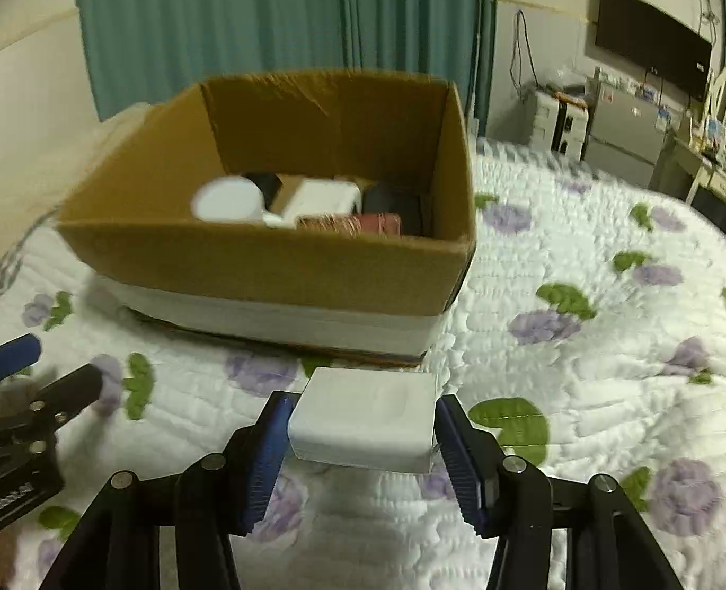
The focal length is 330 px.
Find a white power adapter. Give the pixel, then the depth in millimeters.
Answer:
[365, 417], 107 millimeters

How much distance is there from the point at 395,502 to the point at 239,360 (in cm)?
12.1

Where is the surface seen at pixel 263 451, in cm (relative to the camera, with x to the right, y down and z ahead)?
(-2.6, 4.1, 7.6)

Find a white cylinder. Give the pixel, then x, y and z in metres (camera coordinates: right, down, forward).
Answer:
[227, 203], at (-0.059, -0.041, 0.132)

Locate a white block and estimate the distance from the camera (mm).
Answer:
(325, 197), 237 mm

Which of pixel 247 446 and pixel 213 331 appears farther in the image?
pixel 213 331

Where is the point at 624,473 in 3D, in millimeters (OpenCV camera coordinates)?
(135, 88, 108)

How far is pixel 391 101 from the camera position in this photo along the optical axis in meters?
0.23

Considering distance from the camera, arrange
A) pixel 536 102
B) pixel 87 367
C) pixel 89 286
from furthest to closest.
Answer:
pixel 536 102 > pixel 89 286 > pixel 87 367

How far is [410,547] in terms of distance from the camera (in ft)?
0.39

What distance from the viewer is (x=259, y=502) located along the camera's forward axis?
6.6 centimetres

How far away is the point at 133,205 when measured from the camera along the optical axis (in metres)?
0.18

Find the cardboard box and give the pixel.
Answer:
[280,272]

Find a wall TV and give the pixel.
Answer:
[651, 38]

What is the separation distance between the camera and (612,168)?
3.767 feet

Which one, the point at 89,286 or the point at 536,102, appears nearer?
the point at 89,286

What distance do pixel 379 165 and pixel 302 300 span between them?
19.1 centimetres

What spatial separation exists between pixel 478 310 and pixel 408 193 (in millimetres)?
95

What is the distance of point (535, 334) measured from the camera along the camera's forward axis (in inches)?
7.28

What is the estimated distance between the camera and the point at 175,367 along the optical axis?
0.18m

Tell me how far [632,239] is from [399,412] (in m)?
0.28

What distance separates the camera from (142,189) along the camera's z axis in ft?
0.63
